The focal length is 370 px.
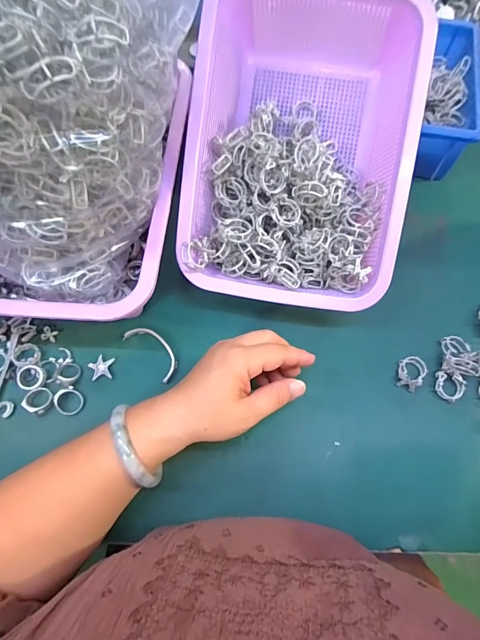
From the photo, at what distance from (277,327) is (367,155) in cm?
19.3

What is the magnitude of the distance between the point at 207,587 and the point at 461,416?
27.2 cm

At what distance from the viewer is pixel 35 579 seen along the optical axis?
0.818 ft

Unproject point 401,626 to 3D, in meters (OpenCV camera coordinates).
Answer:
(0.085, 0.162, 0.181)

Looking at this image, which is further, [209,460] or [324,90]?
[324,90]

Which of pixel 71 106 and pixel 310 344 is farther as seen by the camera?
pixel 310 344

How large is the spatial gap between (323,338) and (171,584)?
0.25 metres

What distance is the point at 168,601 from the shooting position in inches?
7.71

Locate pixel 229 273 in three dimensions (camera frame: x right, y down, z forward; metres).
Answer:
(-0.008, -0.041, 0.356)

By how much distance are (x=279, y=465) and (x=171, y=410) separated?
116 mm

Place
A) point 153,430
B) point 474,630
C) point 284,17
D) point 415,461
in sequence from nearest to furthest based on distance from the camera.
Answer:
1. point 474,630
2. point 153,430
3. point 415,461
4. point 284,17

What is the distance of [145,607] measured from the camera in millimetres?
194

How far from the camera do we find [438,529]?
299 millimetres

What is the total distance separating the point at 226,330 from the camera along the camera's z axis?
37.3 centimetres

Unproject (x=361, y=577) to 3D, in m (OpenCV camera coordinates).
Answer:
(0.075, 0.159, 0.215)

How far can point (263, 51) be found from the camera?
1.260ft

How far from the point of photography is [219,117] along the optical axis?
37.1 centimetres

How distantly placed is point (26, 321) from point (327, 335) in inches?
11.80

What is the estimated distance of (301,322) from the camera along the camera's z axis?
383mm

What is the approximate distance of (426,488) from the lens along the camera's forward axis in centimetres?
31.3

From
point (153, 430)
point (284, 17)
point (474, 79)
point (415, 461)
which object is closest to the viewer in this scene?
point (153, 430)

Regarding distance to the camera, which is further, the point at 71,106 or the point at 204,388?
the point at 204,388

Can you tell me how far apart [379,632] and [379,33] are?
1.491 feet
